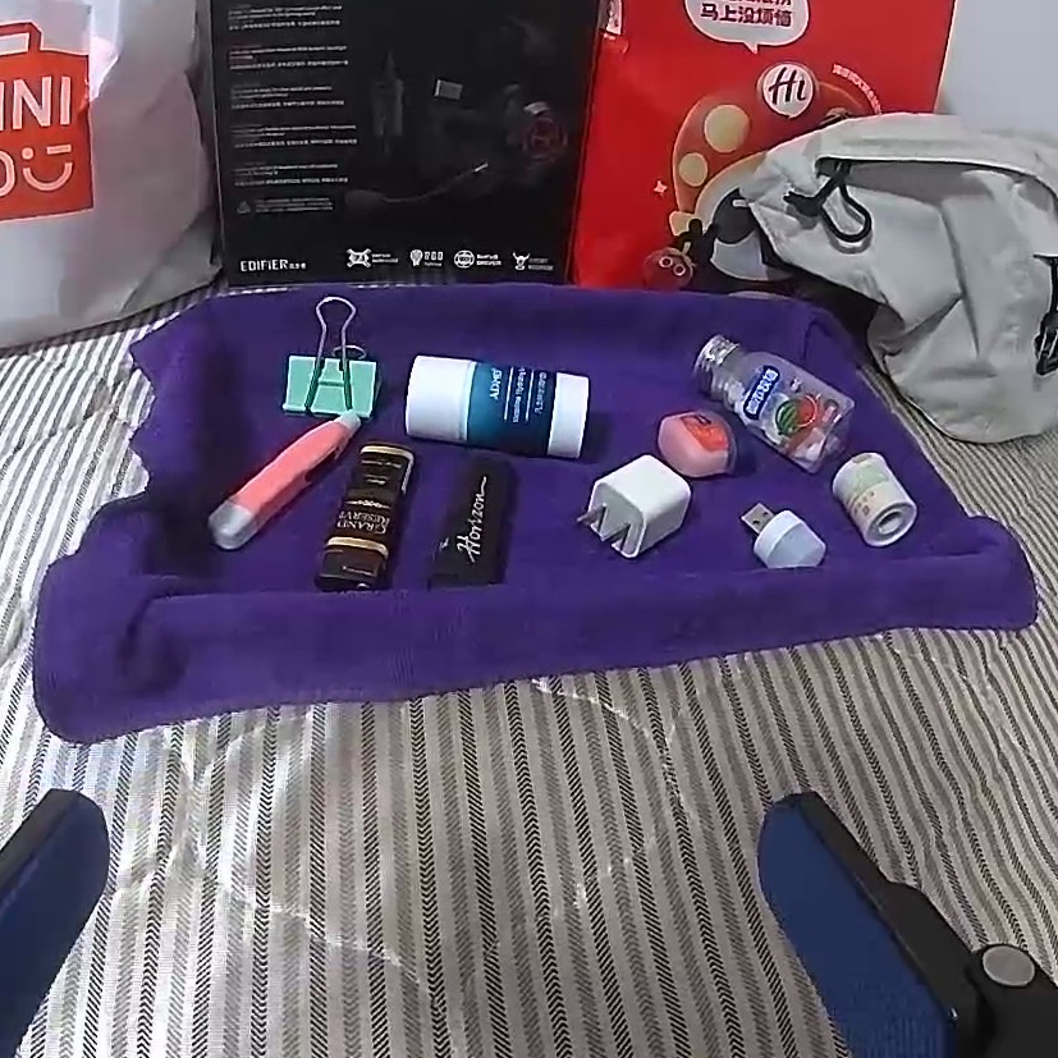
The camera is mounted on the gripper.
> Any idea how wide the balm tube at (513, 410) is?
3.5 centimetres
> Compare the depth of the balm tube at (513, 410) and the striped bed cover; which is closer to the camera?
The striped bed cover
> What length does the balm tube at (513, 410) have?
7.4 centimetres
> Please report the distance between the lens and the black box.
35.4 centimetres
